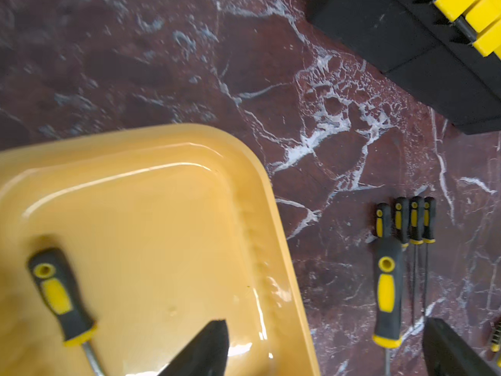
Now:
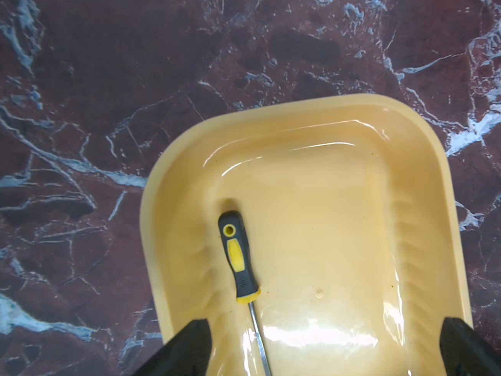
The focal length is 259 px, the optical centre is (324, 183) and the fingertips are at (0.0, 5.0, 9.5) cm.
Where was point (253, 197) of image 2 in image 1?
[78, 229]
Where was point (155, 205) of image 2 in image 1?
out of view
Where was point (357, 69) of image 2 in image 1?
[193, 93]
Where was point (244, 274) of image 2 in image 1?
[72, 315]
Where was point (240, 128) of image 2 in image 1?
[43, 160]
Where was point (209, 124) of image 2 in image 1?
out of view
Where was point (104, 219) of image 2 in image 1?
out of view
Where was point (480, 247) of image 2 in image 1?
[321, 237]
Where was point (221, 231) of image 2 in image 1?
[32, 273]
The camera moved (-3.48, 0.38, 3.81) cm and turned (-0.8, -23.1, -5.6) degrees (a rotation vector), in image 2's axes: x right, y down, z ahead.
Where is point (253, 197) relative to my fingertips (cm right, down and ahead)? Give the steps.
Match in image 1: (78, 229)
Lens distortion: small
With the camera's turn undone = (78, 229) rotated by (0.8, 23.1, 5.6) degrees = (226, 201)
Disparity in x = 226 − 253 = -27 px
Pixels from centre = 226 − 324 = -98 px
Depth = (focal length × move right − pixels from centre × move ahead) ÷ disparity = (259 × (-3.48) − (-98) × 3.81) ÷ (-27) = (-901.32 − (-373.38)) ÷ (-27) = -527.94 ÷ (-27) = 19.6 cm
Right of the camera = (x − centre x) × depth ÷ focal length = (253 − 324) × 19.6 ÷ 259 = -5.4 cm
Down from the camera = (y − centre y) × depth ÷ focal length = (197 − 183) × 19.6 ÷ 259 = 1.1 cm
From the fingertips = (right, down, depth) − fingertips = (-5.4, 1.1, 19.6) − (0.0, 5.0, 9.5) = (-5.4, -3.9, 10.1) cm
Is that point where the fingertips would close? no
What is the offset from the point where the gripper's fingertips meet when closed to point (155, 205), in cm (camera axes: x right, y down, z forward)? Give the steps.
Match in image 1: out of view, so can't triangulate
Depth by eye ≈ 12.3 cm
Right of the camera = (x − centre x) × depth ÷ focal length = (155 − 324) × 12.3 ÷ 259 = -8.0 cm
Down from the camera = (y − centre y) × depth ÷ focal length = (205 − 183) × 12.3 ÷ 259 = 1.0 cm
From the fingertips = (right, down, depth) − fingertips = (-8.0, 1.0, 12.3) − (0.0, 5.0, 9.5) = (-8.0, -4.0, 2.8) cm
Is that point where the fingertips would close? no
